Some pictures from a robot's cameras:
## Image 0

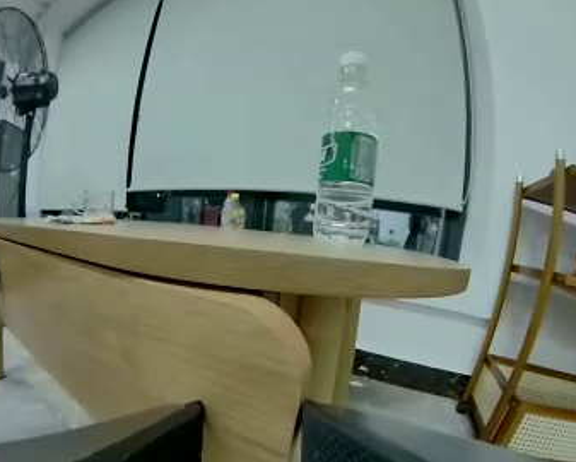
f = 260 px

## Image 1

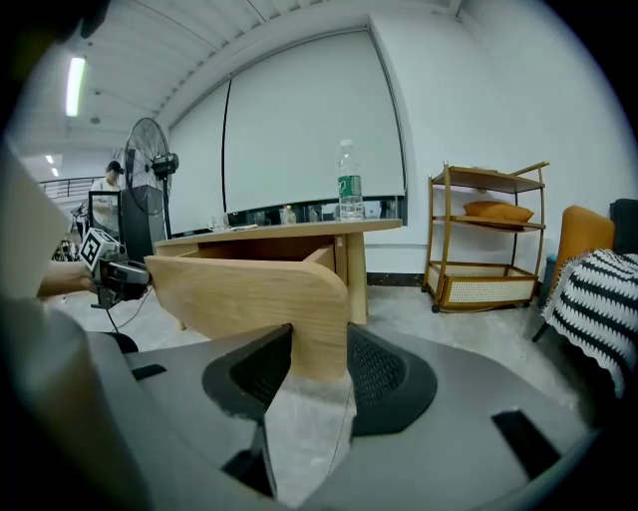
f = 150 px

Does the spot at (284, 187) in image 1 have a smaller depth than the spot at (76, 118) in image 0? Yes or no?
Yes.
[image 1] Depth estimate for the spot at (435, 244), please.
79.5 cm.
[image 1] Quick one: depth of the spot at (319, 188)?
115.4 cm.
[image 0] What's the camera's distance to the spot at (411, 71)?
97.2 cm.
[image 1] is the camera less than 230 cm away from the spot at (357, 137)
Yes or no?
Yes.
